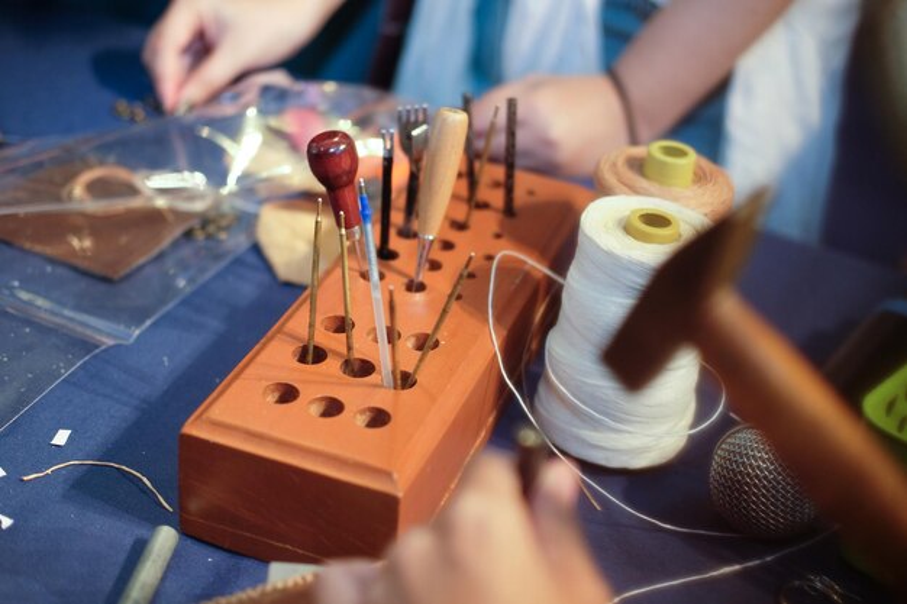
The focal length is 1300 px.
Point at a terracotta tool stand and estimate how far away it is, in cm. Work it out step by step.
Position in the image: (357, 426)
Opposite edges: (212, 542), (586, 189)
Size in the image = sqrt((586 - 212)^2 + (542 - 189)^2) = 514 px
True size: about 28.4 cm
Distance = focal length * true size / size in the image = 1300 * 28.4 / 514 = 71.8 cm
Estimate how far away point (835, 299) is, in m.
1.07
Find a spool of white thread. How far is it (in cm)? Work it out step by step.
Position in the image: (590, 329)
Opposite edges: (607, 465), (625, 196)
Size in the image = sqrt((625 - 607)^2 + (465 - 196)^2) = 270 px
True size: about 16.2 cm
Distance = focal length * true size / size in the image = 1300 * 16.2 / 270 = 78.0 cm
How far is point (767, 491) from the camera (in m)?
0.74
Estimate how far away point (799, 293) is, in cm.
107.6
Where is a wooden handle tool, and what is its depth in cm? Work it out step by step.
Position in the image: (439, 177)
Opposite edges: (416, 284), (454, 109)
Size in the image = sqrt((454 - 416)^2 + (284 - 109)^2) = 179 px
True size: about 11.1 cm
Distance = focal length * true size / size in the image = 1300 * 11.1 / 179 = 80.6 cm
